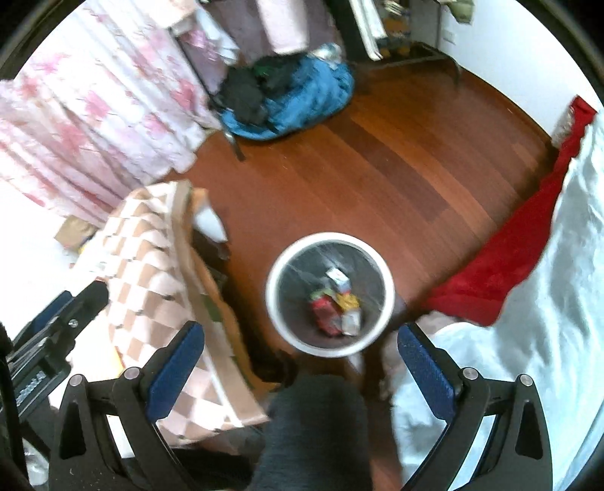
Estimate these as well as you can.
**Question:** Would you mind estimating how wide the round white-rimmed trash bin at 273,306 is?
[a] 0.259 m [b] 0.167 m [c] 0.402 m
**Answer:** [a]

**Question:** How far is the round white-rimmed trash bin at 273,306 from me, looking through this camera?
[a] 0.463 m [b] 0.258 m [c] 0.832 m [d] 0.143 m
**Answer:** [a]

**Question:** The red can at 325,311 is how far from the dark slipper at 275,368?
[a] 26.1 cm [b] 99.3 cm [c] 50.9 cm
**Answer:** [a]

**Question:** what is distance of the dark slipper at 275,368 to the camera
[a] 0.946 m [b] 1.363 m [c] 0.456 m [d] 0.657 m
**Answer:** [d]

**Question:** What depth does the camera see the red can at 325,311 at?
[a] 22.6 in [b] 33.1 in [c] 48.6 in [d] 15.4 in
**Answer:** [a]

